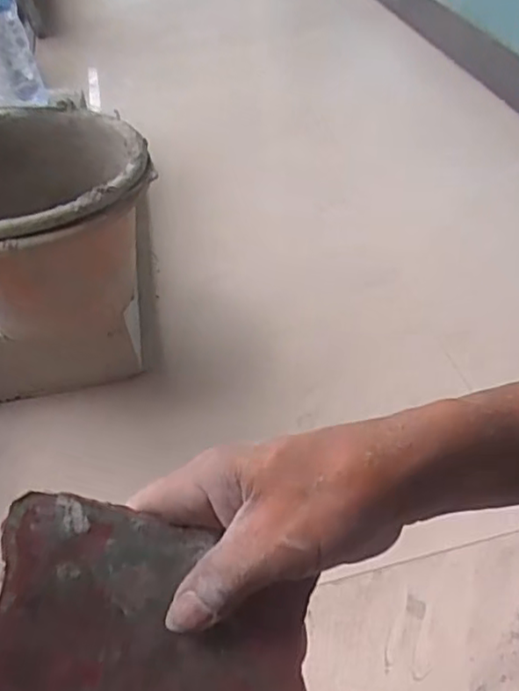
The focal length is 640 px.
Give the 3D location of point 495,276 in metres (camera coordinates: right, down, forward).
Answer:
(0.414, -0.120, 1.103)

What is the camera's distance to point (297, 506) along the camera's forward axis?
0.252 meters

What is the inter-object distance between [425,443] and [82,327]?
51.2 centimetres

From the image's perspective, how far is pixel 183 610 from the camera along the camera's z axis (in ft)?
0.894

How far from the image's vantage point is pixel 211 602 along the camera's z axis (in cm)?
26.8

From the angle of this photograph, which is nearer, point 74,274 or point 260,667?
point 260,667

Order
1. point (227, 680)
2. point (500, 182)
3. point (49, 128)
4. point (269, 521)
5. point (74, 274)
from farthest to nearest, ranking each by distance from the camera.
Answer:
point (500, 182), point (49, 128), point (74, 274), point (227, 680), point (269, 521)

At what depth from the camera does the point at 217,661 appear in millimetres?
285

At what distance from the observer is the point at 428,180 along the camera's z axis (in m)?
1.058

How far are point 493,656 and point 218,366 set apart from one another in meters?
0.565

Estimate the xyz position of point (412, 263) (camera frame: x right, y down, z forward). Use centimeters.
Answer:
(23.8, -12.7, 98.9)

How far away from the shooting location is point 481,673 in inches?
19.87

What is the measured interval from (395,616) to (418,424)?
13.53 inches

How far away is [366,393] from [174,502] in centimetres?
76.5

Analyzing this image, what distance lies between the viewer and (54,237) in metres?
0.573

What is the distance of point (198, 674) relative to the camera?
282 millimetres

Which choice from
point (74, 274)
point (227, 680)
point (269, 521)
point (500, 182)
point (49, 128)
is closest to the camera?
point (269, 521)

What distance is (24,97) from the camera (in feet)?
3.739

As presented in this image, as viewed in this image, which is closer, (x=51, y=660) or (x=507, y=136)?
(x=51, y=660)

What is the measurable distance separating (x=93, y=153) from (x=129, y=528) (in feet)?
1.790

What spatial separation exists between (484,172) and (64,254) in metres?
0.756

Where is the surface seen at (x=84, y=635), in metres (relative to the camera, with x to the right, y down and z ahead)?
(-0.073, 0.121, 0.270)

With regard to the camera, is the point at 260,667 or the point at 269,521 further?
the point at 260,667
